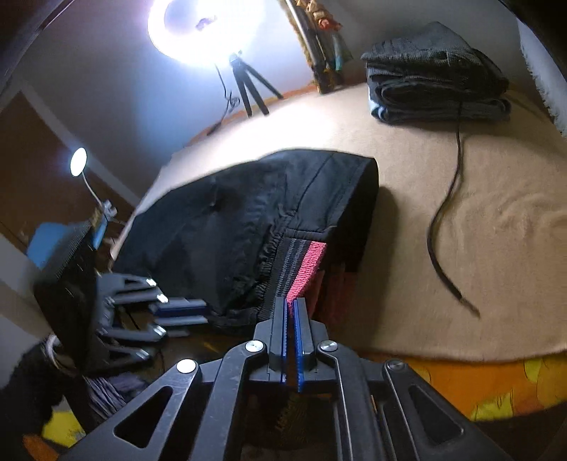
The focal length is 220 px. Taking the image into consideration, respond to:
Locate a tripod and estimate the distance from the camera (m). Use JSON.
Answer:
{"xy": [241, 72], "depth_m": 0.406}

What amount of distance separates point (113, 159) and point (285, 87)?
5.065 feet

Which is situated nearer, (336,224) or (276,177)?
(336,224)

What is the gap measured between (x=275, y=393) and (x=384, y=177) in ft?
0.739

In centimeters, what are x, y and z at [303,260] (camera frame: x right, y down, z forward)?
(1.1, 1.0, 15.2)

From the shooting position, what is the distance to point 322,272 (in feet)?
0.493

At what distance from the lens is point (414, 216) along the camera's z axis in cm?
17.6

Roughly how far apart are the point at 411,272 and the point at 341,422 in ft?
0.473

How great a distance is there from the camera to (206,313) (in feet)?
0.618

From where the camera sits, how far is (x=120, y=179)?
1442mm

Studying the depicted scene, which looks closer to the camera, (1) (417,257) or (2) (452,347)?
(2) (452,347)

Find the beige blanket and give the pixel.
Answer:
[478, 247]

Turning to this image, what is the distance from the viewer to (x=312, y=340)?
82 millimetres

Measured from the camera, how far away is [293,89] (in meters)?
0.517

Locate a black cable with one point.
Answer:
(430, 241)

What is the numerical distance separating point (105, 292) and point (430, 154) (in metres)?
0.393

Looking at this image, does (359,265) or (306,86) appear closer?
(359,265)

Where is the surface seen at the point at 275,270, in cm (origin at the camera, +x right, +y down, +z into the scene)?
(-0.9, 1.8, 16.4)

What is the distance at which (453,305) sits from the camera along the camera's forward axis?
0.414 feet

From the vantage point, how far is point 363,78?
393 mm
